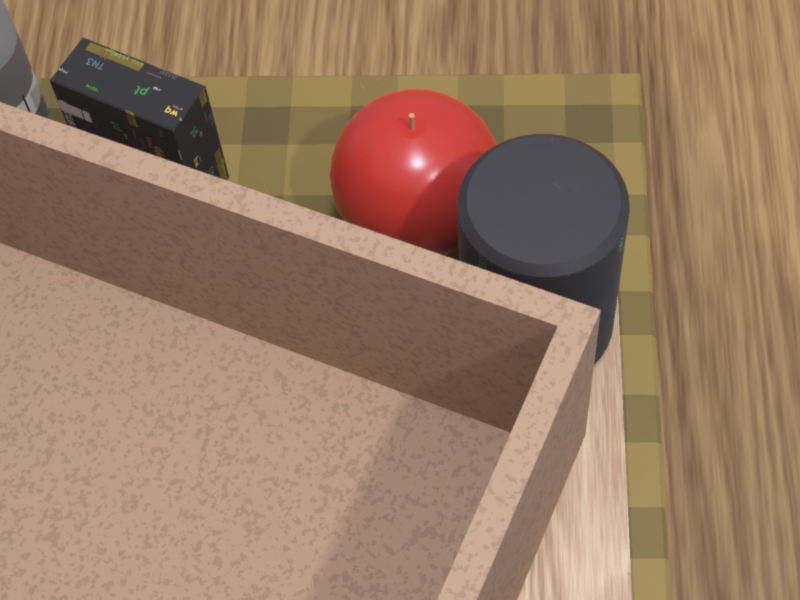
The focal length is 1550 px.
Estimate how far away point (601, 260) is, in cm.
65.5
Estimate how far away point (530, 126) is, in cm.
82.0
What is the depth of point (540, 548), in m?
0.703
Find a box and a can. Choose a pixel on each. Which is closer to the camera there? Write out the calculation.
Box: at (139, 107), depth ≈ 74.1 cm
Can: at (548, 220), depth ≈ 66.0 cm
Compare the depths: 66.0 < 74.1
Closer: can
